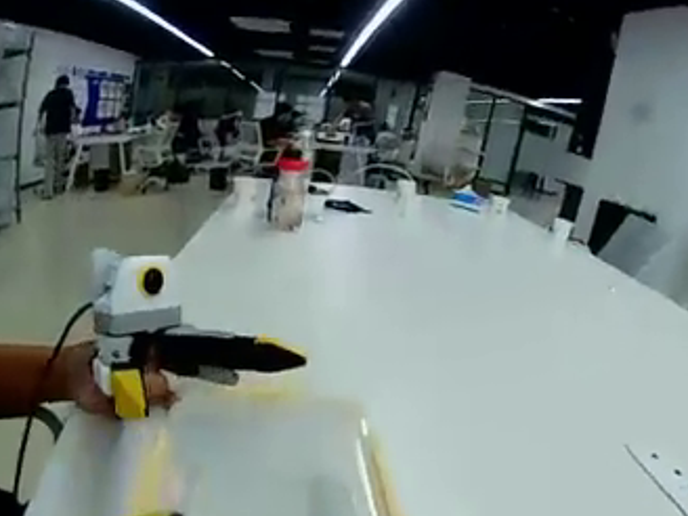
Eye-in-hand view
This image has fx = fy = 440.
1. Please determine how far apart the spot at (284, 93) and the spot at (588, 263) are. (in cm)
My estimate is 601.3 centimeters.
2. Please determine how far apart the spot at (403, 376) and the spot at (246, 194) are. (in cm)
My estimate is 93.7 centimeters.
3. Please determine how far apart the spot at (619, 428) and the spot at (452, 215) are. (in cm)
My estimate is 125.8 centimeters.
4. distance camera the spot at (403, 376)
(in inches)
19.2 inches.
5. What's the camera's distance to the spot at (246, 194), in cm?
Its depth is about 129.0 centimeters.
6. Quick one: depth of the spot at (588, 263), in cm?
About 120.4 centimeters.
